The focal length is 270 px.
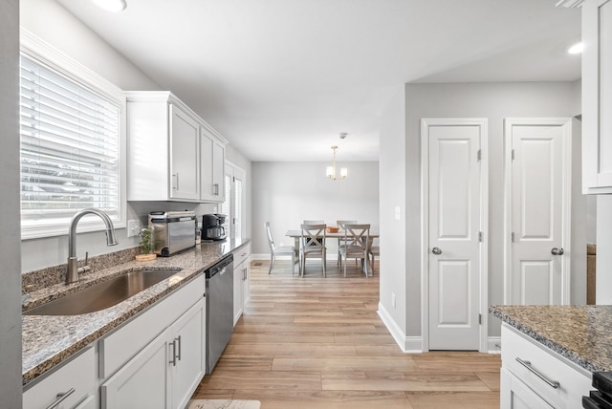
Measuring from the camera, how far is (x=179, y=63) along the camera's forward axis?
219cm

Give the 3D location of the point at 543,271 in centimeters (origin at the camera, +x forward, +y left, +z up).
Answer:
(245, -211, -60)

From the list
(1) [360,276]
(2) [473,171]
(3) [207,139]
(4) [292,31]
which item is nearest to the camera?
(4) [292,31]

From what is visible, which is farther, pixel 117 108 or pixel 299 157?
pixel 299 157

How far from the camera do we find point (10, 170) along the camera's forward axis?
19.6 inches

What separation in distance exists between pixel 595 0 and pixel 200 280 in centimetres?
245

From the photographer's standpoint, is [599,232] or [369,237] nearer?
[599,232]

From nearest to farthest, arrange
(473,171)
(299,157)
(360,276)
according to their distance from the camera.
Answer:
1. (473,171)
2. (360,276)
3. (299,157)

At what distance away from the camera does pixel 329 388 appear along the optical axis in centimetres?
199

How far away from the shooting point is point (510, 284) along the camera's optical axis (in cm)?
246

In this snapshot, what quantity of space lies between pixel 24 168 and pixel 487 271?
3.26 m

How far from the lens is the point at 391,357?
93.9 inches

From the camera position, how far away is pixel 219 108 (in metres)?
3.19

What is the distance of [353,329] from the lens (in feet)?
9.61

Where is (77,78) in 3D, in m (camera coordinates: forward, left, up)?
(1.62, 1.34, 0.74)

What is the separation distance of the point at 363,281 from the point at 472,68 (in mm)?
3566

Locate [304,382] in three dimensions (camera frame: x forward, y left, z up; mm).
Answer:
(2059, 11, -1336)

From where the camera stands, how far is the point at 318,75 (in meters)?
2.38

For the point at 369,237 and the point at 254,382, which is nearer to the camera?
the point at 254,382

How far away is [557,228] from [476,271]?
80 centimetres

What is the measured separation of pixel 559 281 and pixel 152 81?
404cm

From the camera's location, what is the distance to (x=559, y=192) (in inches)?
95.5

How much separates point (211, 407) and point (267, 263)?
14.9ft
